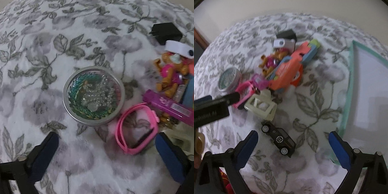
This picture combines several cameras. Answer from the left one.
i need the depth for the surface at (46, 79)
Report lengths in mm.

It's about 173 mm away.

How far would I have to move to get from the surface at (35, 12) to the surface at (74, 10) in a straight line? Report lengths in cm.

Roughly 13.2 cm in a straight line.

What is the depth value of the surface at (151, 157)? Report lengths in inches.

Looks like 5.2 in.

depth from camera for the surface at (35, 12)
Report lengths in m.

It's about 0.249 m away.

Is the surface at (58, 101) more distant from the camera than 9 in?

No.

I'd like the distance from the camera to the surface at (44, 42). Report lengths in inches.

It's roughly 7.8 in from the lens.

